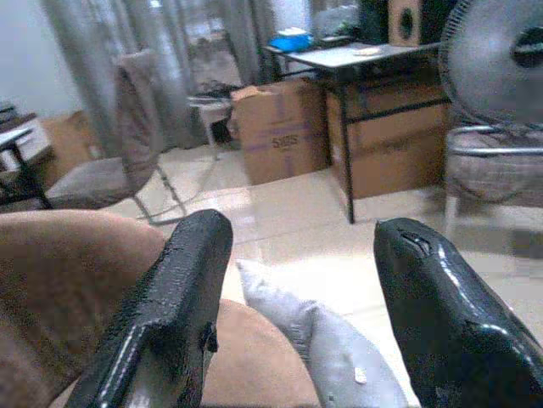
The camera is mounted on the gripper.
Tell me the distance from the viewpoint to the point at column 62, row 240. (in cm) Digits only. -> 63
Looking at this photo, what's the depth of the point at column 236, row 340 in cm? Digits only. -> 67
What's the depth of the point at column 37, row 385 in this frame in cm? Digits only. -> 62
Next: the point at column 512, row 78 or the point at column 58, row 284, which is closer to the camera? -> point at column 58, row 284
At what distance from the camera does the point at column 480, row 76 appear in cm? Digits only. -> 101
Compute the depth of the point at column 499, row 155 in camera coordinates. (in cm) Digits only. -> 101
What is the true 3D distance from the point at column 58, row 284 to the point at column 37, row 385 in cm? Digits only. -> 18
